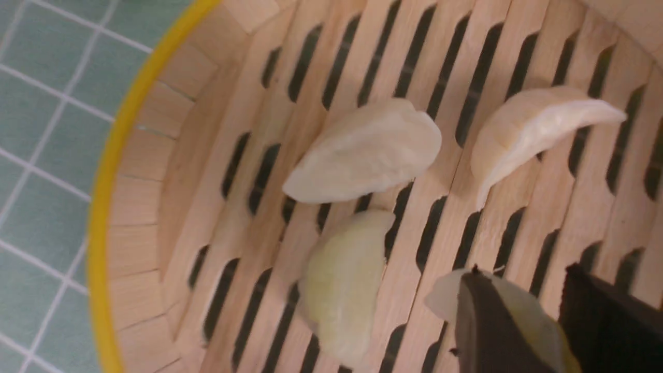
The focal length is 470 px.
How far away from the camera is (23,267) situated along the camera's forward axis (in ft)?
0.820

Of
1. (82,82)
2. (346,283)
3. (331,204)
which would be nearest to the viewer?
(346,283)

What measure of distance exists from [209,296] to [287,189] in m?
0.058

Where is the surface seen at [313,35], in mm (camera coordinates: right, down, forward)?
(-12, -71, 208)

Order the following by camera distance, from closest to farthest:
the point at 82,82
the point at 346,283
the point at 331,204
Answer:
the point at 346,283 < the point at 331,204 < the point at 82,82

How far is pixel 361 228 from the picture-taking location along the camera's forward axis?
178 millimetres

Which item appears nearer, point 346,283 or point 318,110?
point 346,283

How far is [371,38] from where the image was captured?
0.656ft

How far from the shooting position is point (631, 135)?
0.179m

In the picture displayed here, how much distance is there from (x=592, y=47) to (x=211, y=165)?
160mm

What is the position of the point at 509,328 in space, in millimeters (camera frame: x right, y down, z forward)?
(32, 25, 89)

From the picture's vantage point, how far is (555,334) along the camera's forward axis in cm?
10.7

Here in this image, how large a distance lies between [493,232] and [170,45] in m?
0.142

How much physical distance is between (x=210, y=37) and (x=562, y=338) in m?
0.163

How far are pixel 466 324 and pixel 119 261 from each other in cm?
12.9

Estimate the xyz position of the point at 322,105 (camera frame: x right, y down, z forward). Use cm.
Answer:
(-0.8, -3.9, 20.2)

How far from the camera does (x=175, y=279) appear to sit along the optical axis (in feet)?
0.642

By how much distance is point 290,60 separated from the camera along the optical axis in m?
0.205

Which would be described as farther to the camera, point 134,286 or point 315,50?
point 315,50

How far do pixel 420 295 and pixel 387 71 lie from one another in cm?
9.3

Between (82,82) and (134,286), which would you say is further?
(82,82)

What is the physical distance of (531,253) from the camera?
18.0 cm

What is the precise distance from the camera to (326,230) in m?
0.192
